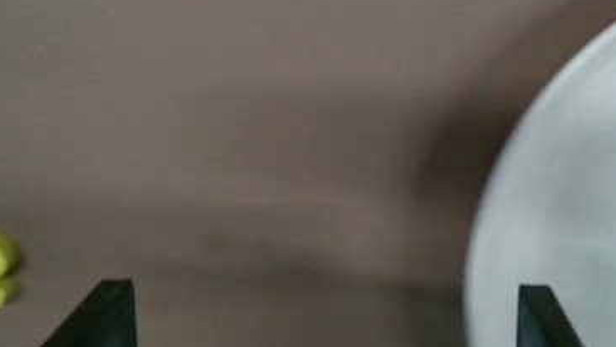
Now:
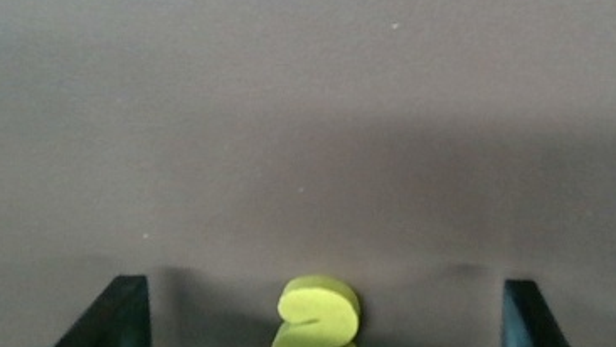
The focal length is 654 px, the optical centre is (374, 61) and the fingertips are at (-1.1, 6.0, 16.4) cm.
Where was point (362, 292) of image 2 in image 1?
[18, 241]
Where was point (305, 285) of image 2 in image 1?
out of view
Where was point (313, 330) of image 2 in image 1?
out of view
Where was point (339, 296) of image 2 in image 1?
out of view
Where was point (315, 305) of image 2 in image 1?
out of view
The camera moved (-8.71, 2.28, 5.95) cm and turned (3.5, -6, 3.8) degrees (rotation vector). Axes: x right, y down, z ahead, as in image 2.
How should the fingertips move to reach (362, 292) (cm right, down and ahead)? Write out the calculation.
In image 1: (18, 241)
Lens distortion: small
With the camera's turn undone = (18, 241) rotated by (-3.5, 6, -3.8) degrees = (110, 295)
Parallax in x = 110 − 362 = -252 px
Pixels from centre = 110 − 374 = -264 px
Depth = (focal length × move right − pixels from centre × move ahead) ÷ parallax = (654 × (-8.71) − (-264) × 5.95) ÷ (-252) = (-5696.34 − (-1570.8)) ÷ (-252) = -4125.54 ÷ (-252) = 16.4 cm
Right of the camera = (x − centre x) × depth ÷ focal length = (362 − 374) × 16.4 ÷ 654 = -0.3 cm
Down from the camera = (y − centre y) × depth ÷ focal length = (292 − 61) × 16.4 ÷ 654 = 5.8 cm
Offset = (right, down, depth) − fingertips = (-0.3, 5.8, 16.4) − (-1.1, 6.0, 16.4) = (0.8, -0.2, 0.0) cm
Between the fingers? yes
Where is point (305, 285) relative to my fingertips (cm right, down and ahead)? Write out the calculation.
In image 1: out of view, so can't triangulate
Depth by eye ≈ 15.4 cm
Right of the camera = (x − centre x) × depth ÷ focal length = (305 − 374) × 15.4 ÷ 654 = -1.6 cm
Down from the camera = (y − centre y) × depth ÷ focal length = (285 − 61) × 15.4 ÷ 654 = 5.3 cm
Offset = (right, down, depth) − fingertips = (-1.6, 5.3, 15.4) − (-1.1, 6.0, 16.4) = (-0.5, -0.7, -1.0) cm
Between the fingers? yes
